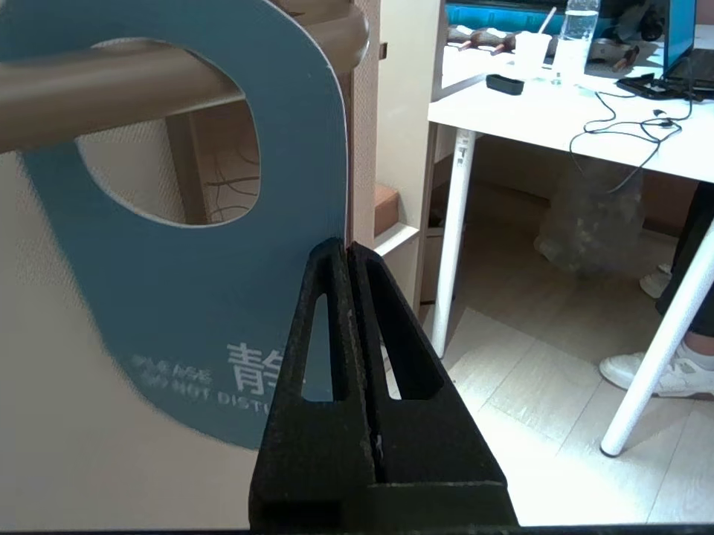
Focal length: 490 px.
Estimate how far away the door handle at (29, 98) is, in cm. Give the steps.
Physical size ≈ 1.7 cm
Opposite edges: (25, 61), (35, 146)
Apparent size = √((35 - 25)² + (146 - 61)²) = 86 px
Distance from the camera = focal length × physical size / apparent size = 490 × 1.7 / 86 = 9.7 cm
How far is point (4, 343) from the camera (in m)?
0.19
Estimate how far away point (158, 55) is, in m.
0.10
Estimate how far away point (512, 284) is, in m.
1.65
